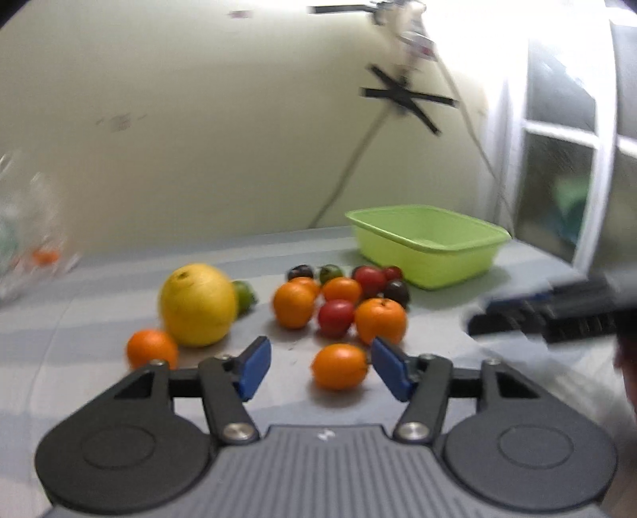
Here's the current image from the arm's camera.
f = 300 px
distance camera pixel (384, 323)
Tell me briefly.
Maybe 21.5 cm.
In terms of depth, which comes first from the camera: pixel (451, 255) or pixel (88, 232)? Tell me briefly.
Pixel (451, 255), by the look of it.
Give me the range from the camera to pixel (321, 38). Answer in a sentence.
That's 40.1 cm.
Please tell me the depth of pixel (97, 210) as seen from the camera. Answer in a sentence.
It's roughly 38.3 cm from the lens.
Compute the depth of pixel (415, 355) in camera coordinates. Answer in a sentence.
Its depth is about 21.9 cm.
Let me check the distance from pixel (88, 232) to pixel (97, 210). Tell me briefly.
Roughly 4.3 cm.
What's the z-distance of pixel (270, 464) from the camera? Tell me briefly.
4.8 cm.
